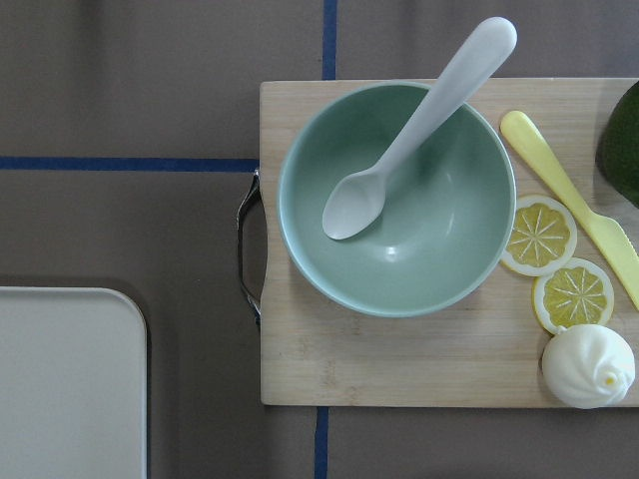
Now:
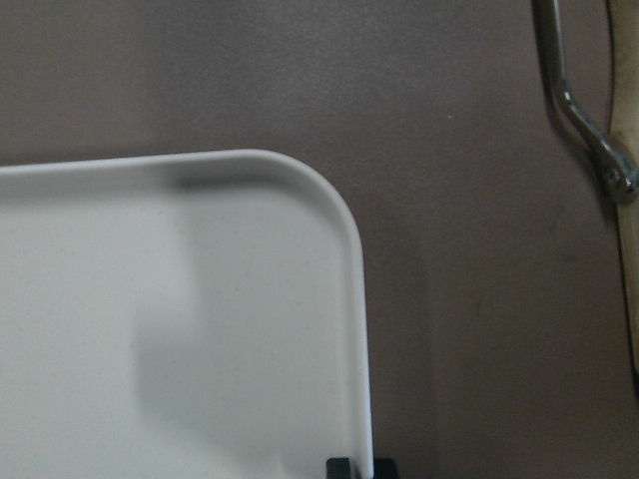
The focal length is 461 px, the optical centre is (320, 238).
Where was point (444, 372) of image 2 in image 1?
[184, 385]
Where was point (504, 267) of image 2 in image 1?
[213, 345]
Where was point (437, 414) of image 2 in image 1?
[180, 402]
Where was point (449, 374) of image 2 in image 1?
[186, 386]
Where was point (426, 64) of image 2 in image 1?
[190, 257]
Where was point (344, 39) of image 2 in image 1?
[157, 242]
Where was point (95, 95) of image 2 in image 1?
[51, 252]
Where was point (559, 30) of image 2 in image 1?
[245, 250]
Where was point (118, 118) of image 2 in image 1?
[59, 263]
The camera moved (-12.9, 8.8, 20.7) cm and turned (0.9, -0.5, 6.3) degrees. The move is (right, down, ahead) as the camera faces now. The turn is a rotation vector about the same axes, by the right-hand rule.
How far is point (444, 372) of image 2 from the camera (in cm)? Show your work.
Match in image 1: (184, 385)
Lens distortion: small
Without the rotation = (184, 385) rotated by (-0.9, 0.5, -6.3) degrees = (205, 407)
Shift in x = 205 - 444 = -239 px
Pixels from centre = 205 - 320 = -115 px
Depth = (focal length · move right - pixels from centre · move ahead) / shift = (461 · (-12.9) - (-115) · 20.7) / (-239) = (-5946.9 - (-2380.5)) / (-239) = -3566.4 / (-239) = 14.9 cm
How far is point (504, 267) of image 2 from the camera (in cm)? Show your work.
Match in image 1: (213, 345)
Lens distortion: small
Without the rotation = (213, 345) rotated by (-0.9, 0.5, -6.3) degrees = (230, 363)
Shift in x = 230 - 504 = -274 px
Pixels from centre = 230 - 320 = -90 px
Depth = (focal length · move right - pixels from centre · move ahead) / shift = (461 · (-12.9) - (-90) · 20.7) / (-274) = (-5946.9 - (-1863)) / (-274) = -4083.9 / (-274) = 14.9 cm
